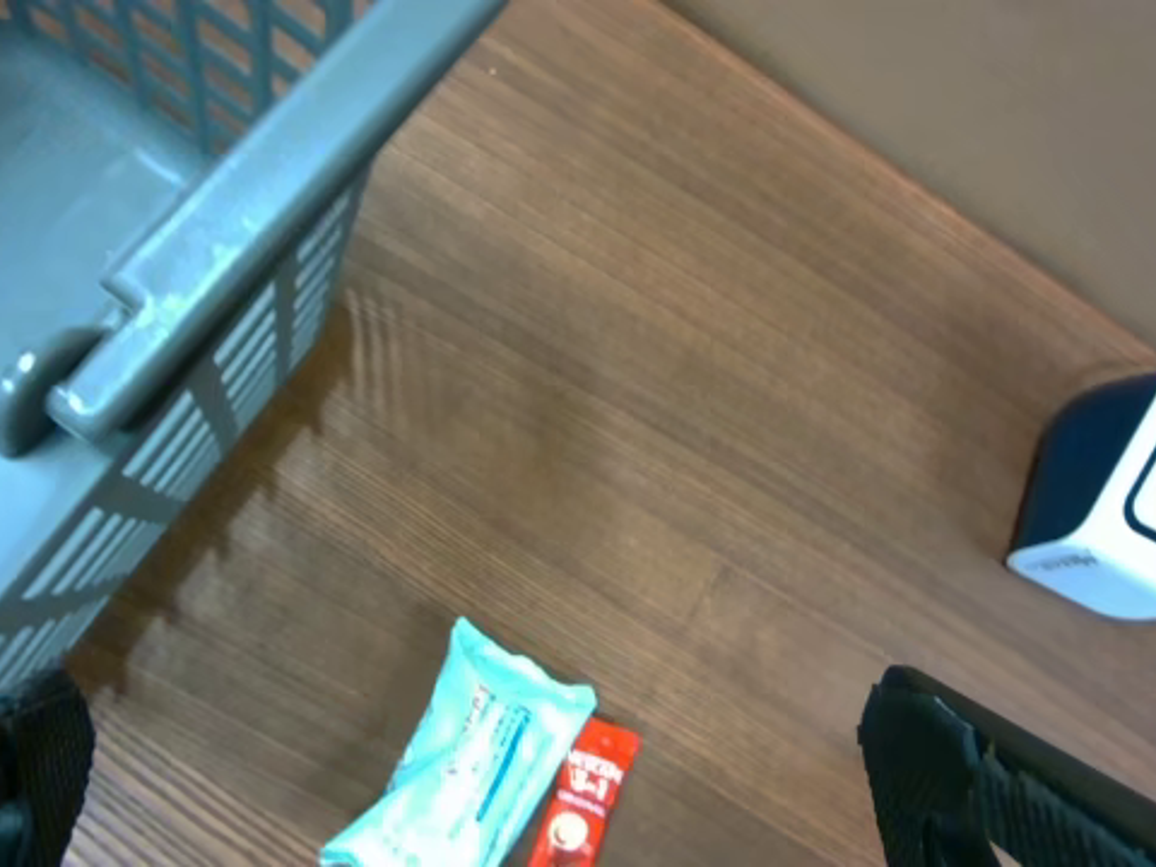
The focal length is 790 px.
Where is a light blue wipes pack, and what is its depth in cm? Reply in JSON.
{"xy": [504, 721], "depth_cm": 36.3}
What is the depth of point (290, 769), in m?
0.361
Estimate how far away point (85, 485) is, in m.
0.146
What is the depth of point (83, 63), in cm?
37.4
